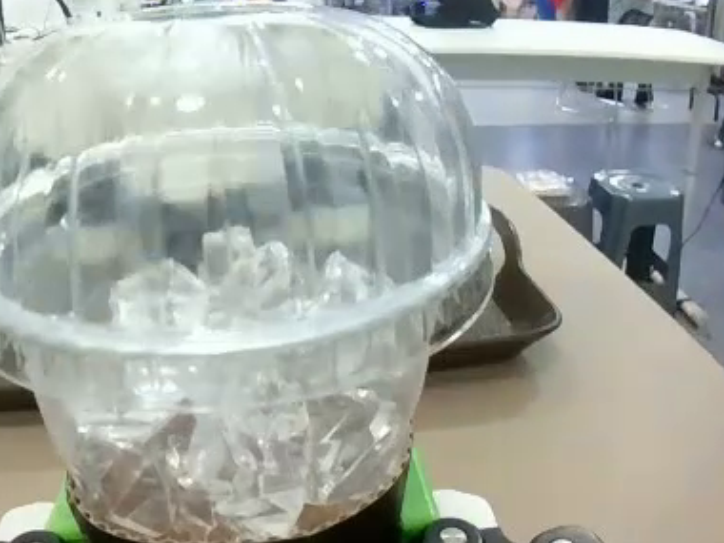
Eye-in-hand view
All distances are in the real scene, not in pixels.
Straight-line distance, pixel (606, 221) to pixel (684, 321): 18.3 inches.
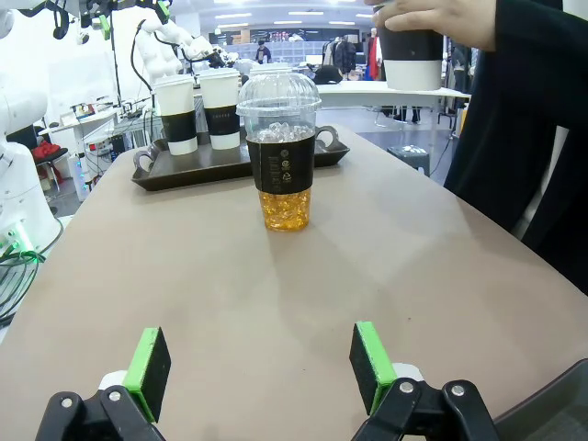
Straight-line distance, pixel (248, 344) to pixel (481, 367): 7.1 inches.
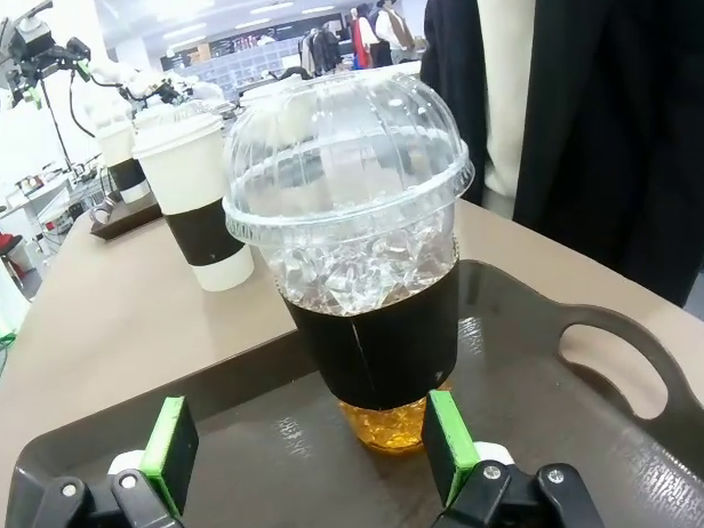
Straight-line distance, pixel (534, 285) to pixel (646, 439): 6.4 inches.
